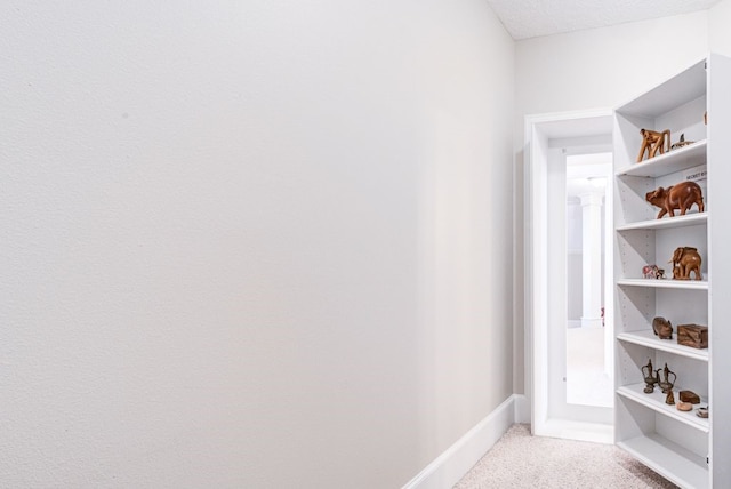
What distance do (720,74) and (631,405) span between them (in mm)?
1637

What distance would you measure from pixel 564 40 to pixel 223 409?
3.27 m

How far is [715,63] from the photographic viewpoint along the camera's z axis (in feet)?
6.82

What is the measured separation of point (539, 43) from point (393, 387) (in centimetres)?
269

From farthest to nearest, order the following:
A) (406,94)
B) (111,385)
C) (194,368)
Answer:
(406,94), (194,368), (111,385)

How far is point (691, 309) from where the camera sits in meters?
2.50

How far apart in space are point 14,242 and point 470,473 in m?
2.33

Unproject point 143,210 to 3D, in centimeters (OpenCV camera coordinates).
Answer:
(-42, -6, 95)

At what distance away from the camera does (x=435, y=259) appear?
7.30 ft

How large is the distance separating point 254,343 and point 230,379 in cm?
11

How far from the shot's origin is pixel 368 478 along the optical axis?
170 cm

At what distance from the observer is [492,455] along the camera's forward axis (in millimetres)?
2760

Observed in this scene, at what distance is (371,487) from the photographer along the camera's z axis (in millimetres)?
1715

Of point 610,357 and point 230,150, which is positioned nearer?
point 230,150

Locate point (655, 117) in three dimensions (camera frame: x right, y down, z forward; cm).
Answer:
(158, -69, 274)

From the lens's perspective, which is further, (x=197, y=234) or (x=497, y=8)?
(x=497, y=8)

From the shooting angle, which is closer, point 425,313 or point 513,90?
point 425,313

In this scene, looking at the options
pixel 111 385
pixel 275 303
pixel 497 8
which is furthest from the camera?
pixel 497 8

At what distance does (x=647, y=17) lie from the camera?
3.14 metres

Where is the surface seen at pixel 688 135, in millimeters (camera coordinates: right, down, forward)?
(1621, -548, 2529)

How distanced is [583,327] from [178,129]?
3.06 metres

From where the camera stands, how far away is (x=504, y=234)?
3205mm

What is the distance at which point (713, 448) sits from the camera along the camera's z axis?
2002mm
